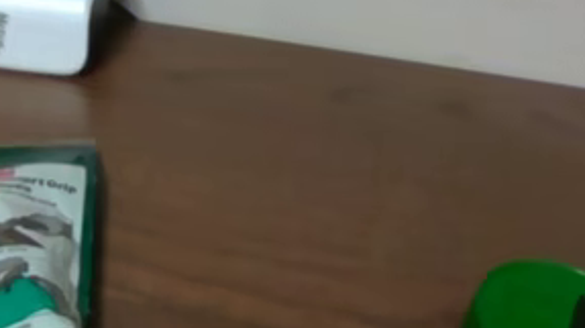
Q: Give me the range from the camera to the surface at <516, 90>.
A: 597 mm
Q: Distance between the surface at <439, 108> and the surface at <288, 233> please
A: 216 mm
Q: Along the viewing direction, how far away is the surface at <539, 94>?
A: 595 mm
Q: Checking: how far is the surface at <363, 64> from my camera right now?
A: 601 mm
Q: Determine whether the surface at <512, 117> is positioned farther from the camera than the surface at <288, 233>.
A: Yes
